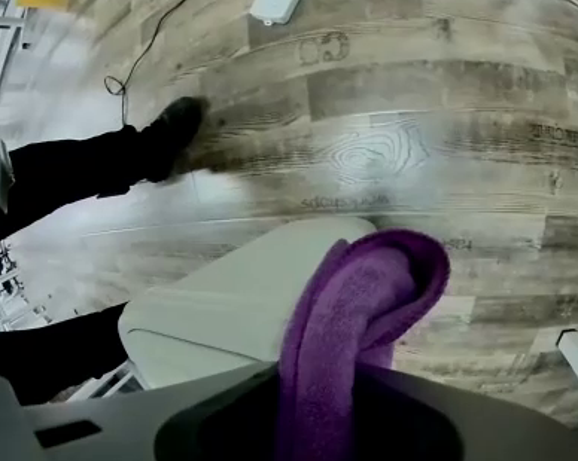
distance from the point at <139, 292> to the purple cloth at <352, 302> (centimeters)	109.3
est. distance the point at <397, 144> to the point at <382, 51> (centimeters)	19.1
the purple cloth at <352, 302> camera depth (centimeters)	8.8
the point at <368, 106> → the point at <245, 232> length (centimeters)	41.1
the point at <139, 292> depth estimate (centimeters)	89.7
